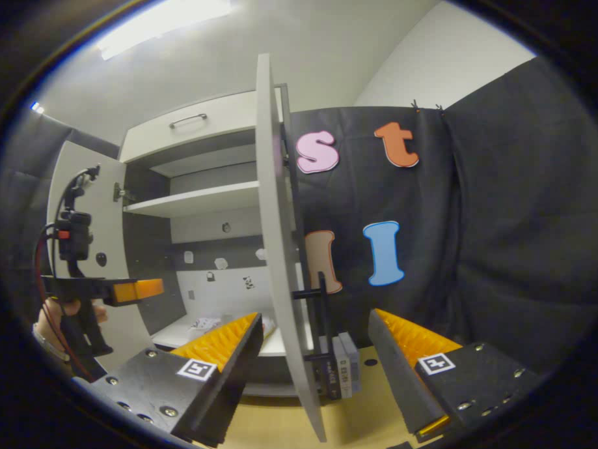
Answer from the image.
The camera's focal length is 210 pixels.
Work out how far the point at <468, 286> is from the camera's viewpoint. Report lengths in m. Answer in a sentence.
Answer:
The point at <468, 286> lies at roughly 0.705 m from the camera.
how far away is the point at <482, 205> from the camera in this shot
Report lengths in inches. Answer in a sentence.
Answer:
The estimated depth of the point at <482, 205> from the camera is 25.5 in.
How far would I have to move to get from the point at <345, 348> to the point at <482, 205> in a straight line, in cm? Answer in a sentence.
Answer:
The estimated distance from the point at <482, 205> to the point at <345, 348> is 87.0 cm.
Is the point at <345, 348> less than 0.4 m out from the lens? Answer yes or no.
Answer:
No.
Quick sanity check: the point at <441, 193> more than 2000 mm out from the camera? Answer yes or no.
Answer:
No.
